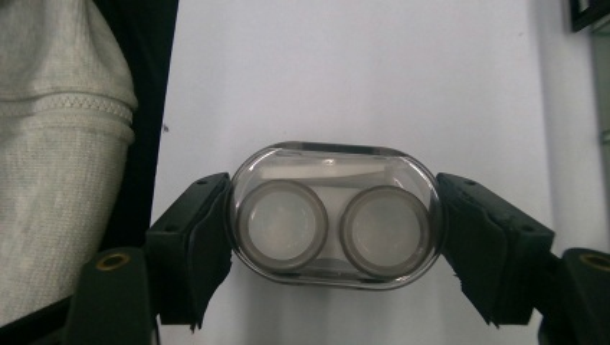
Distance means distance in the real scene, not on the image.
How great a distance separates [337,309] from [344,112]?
7.7 centimetres

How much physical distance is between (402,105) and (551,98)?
0.064m

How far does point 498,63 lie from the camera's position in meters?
0.133

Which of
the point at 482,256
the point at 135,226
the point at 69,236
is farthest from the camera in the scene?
the point at 135,226

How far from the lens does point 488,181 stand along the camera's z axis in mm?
125

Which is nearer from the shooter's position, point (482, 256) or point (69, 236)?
point (482, 256)

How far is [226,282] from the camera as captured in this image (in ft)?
0.394

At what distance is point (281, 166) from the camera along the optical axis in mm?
86

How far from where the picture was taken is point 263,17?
0.135 m

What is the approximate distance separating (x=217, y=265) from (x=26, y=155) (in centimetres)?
12.6

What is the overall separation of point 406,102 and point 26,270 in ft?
0.575

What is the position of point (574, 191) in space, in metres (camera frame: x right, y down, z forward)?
(0.109, 0.008, 0.125)

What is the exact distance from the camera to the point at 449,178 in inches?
3.45

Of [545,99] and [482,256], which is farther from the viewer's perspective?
[545,99]

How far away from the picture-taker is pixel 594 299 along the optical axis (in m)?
0.051

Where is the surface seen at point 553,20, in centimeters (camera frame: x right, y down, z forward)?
(10.9, -6.7, 13.7)

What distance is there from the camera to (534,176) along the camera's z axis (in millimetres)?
126

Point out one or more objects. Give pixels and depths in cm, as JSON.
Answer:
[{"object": "small two-well case", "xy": [334, 216], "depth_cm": 8.4}]
